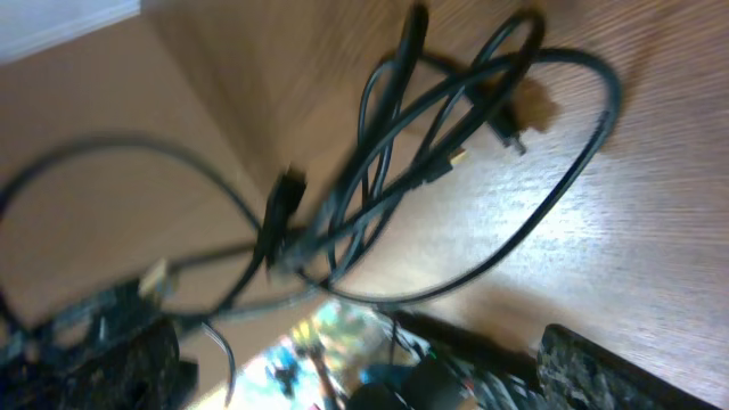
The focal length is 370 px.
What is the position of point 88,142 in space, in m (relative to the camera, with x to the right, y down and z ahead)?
(-0.574, -0.129, 0.771)

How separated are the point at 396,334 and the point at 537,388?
0.251m

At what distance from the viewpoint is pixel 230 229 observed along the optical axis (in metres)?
0.880

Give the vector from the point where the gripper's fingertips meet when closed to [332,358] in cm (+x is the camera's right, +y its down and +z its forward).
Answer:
(-21.0, 106.7, 255.2)

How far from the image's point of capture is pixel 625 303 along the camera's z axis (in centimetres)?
22.4

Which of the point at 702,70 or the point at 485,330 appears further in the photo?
the point at 485,330

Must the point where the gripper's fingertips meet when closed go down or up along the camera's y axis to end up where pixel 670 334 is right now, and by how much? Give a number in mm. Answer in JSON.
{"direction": "down", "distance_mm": 40}

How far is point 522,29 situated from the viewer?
7.07 inches

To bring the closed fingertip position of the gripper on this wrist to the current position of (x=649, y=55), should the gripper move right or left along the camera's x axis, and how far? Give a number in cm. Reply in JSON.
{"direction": "right", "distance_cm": 11.5}

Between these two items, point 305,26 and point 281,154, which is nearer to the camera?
point 305,26

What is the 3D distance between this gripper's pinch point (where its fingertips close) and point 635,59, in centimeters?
15.7

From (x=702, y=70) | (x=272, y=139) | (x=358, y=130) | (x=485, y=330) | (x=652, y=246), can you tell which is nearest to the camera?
(x=702, y=70)

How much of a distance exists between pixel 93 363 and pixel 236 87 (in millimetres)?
593

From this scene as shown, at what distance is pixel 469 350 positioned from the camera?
420 millimetres

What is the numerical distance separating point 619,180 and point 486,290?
0.601 feet

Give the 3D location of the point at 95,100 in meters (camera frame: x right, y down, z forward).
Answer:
(-0.566, -0.221, 0.779)

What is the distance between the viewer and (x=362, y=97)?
313mm

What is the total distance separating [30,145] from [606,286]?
97.2 cm

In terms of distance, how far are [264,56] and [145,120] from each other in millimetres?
523

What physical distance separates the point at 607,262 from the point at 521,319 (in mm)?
126

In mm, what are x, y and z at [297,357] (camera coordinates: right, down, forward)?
(-456, 1096, 2650)

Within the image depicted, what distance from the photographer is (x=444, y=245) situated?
1.172 feet

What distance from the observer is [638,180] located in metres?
0.176

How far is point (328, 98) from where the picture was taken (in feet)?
1.226

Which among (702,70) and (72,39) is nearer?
(702,70)

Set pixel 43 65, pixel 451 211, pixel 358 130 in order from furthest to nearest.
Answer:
pixel 43 65, pixel 358 130, pixel 451 211

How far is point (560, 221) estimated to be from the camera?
0.228 meters
